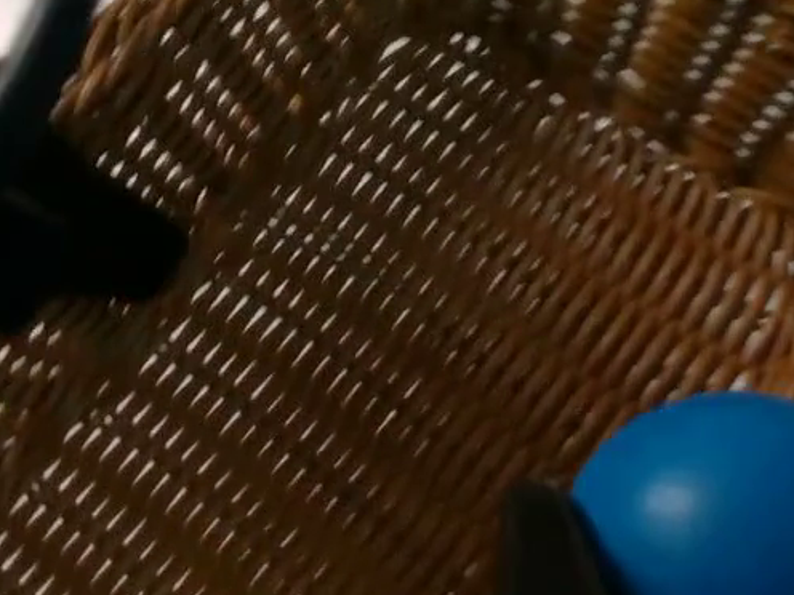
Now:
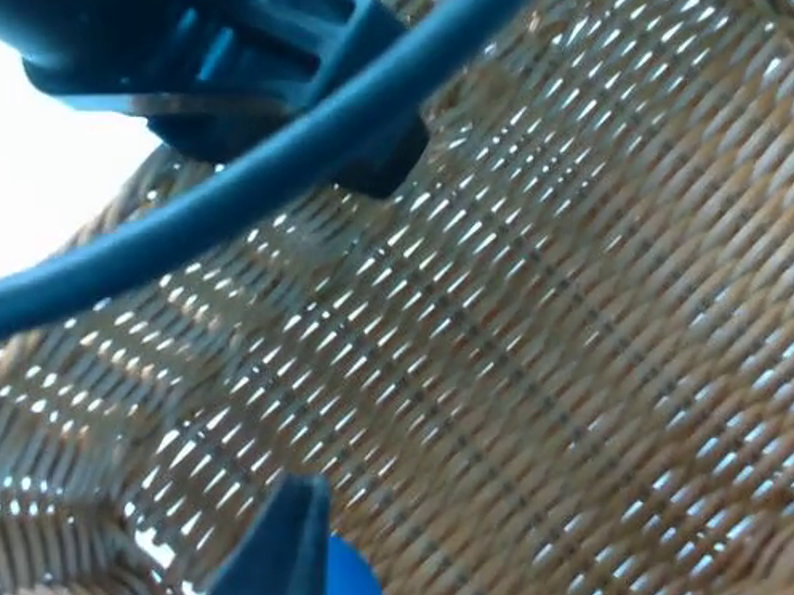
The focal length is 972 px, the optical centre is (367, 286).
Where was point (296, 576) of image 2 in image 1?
on the gripper
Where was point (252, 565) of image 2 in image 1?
on the gripper
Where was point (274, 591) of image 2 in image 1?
on the gripper
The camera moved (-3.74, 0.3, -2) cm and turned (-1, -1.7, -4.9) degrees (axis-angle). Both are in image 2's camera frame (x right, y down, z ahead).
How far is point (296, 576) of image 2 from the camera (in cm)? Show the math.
Match in image 1: it moves with the camera, so can't triangulate
Depth ≈ 9.1 cm
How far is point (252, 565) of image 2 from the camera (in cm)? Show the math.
Match in image 1: it moves with the camera, so can't triangulate
Depth ≈ 9.3 cm
